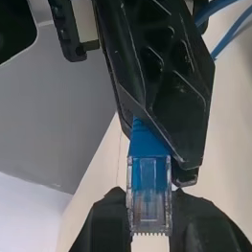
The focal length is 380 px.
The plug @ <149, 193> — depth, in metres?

0.091 metres

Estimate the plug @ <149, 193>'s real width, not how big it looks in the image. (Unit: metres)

0.010 metres

